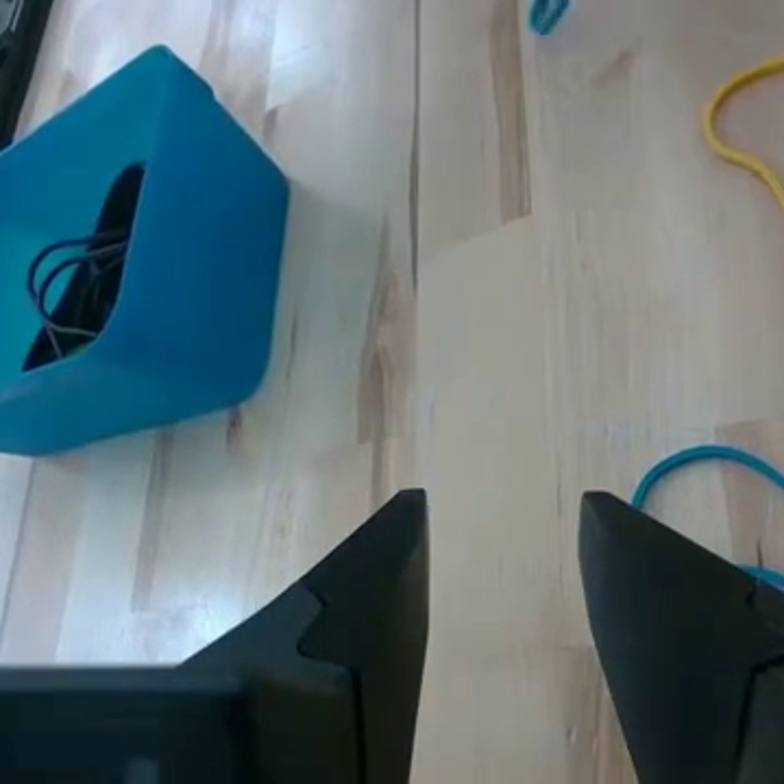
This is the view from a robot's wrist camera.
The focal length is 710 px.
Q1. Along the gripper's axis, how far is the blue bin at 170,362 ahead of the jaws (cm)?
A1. 12.5 cm.

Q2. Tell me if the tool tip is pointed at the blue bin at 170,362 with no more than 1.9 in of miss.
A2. No.

